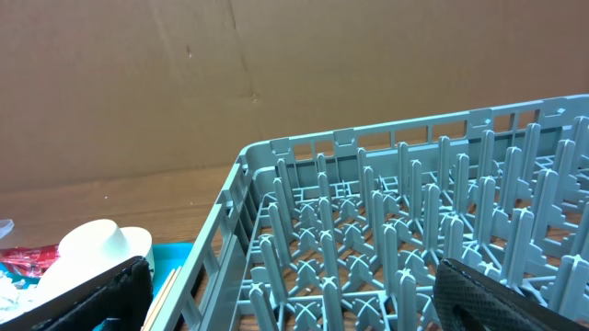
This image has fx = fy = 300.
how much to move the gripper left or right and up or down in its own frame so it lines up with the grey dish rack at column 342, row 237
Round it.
You'd move 6 centimetres right and 17 centimetres down.
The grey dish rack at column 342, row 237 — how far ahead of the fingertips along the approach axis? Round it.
Estimated 23 centimetres.
